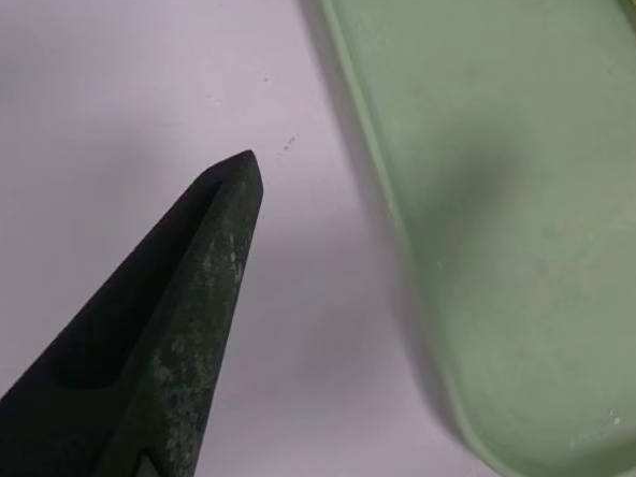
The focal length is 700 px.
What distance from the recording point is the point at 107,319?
0.297ft

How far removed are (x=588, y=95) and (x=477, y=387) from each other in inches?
3.57

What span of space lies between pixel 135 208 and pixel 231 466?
0.253 ft

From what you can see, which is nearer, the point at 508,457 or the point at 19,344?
the point at 508,457

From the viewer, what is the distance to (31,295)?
0.21m

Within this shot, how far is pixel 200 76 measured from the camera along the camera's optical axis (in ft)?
0.68

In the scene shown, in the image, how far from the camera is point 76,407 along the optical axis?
0.08 metres

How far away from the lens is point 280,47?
204 mm

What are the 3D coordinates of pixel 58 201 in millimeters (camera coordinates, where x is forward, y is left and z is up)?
(212, 71, 11)

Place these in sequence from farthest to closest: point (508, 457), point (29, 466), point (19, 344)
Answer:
point (19, 344) > point (508, 457) > point (29, 466)

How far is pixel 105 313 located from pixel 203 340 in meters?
0.01

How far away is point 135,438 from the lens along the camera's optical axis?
0.08 metres

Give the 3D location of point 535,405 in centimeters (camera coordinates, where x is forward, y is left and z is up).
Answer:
(19.3, -6.2, -4.8)

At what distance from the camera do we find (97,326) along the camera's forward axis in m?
0.09

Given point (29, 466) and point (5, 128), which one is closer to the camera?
point (29, 466)

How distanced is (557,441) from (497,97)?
101 mm

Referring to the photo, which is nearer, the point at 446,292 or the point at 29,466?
the point at 29,466

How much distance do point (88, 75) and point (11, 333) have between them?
0.07 metres

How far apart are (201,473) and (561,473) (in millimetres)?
101

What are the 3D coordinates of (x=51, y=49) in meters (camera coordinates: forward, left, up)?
(0.213, 0.074, 0.054)

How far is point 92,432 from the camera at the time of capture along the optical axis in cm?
7.6

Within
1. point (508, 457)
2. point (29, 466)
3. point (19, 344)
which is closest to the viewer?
point (29, 466)

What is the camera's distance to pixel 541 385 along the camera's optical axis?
0.19 m
